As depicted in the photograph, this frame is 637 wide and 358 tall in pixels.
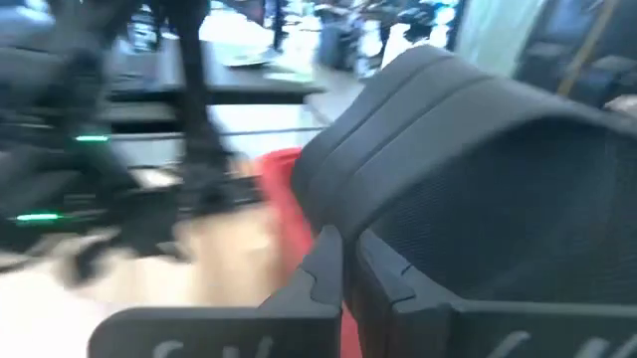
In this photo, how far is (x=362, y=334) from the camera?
8.2 centimetres

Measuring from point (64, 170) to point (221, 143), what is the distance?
33.0 centimetres

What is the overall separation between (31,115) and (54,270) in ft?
1.169

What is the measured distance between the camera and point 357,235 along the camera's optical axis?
0.329 feet

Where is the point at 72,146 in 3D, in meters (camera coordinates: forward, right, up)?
(0.275, -0.209, 0.030)

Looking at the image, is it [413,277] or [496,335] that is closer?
[496,335]

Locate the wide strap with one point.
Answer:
[468, 118]

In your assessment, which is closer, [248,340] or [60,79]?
[248,340]

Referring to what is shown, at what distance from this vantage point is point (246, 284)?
0.524 m

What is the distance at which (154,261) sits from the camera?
542 mm

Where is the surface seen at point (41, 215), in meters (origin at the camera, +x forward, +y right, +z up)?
(0.266, -0.228, -0.028)

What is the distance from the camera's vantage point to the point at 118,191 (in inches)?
12.87

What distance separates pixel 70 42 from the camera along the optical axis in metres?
0.273

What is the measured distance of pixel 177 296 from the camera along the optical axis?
19.21 inches

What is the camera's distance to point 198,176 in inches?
23.96

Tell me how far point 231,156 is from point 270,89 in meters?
0.359

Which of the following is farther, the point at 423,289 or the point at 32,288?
the point at 32,288

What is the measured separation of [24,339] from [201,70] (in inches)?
17.13
